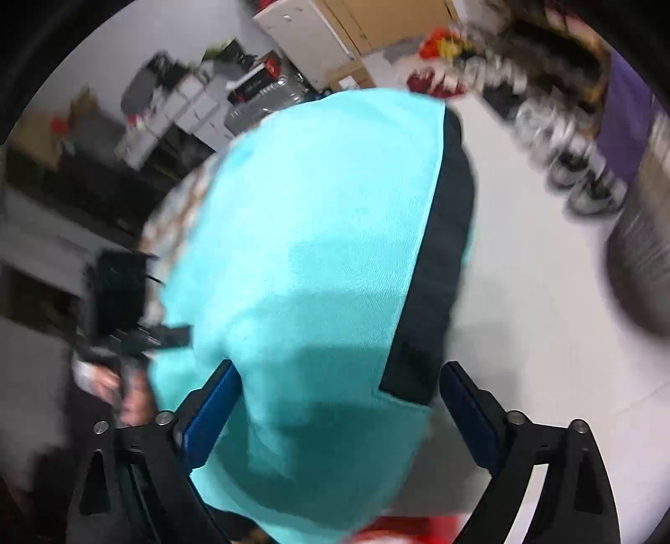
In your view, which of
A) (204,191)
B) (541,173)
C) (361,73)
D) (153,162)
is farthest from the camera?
(153,162)

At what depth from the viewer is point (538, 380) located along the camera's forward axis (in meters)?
0.161

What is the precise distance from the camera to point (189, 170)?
1899mm

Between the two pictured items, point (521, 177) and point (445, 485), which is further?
point (521, 177)

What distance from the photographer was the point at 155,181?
1.818 metres

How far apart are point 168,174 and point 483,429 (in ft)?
9.253

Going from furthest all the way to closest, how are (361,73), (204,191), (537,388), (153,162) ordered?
(153,162) → (361,73) → (204,191) → (537,388)

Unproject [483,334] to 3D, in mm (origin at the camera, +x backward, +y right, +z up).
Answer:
(-199, 121, -39)

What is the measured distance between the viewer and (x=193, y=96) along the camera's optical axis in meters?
1.201

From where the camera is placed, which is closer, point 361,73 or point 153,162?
point 361,73

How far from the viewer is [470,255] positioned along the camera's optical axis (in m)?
0.226

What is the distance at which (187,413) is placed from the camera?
69 millimetres

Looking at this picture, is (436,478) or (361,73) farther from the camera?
(361,73)

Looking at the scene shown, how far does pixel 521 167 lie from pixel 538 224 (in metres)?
0.081

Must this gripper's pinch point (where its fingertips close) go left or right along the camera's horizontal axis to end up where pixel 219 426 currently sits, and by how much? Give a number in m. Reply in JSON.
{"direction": "left", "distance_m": 0.049}

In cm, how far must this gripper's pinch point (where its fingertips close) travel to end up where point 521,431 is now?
9.1

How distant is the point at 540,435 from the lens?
0.171ft

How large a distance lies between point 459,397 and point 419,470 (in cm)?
14.9

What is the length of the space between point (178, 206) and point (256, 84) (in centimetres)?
98.8

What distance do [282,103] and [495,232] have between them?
5.035ft

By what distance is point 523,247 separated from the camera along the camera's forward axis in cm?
20.1

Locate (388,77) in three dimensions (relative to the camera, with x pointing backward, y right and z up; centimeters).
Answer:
(-111.1, 26.5, 123.8)

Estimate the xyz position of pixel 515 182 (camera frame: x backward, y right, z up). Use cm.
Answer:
(-22.2, 19.0, 11.9)

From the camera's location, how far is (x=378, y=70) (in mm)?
1193

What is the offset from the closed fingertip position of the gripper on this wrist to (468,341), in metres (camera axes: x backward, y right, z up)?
(-0.074, 0.107, -0.009)

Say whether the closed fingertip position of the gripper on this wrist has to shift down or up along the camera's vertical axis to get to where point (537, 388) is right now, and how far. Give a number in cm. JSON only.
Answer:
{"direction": "down", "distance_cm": 4.5}
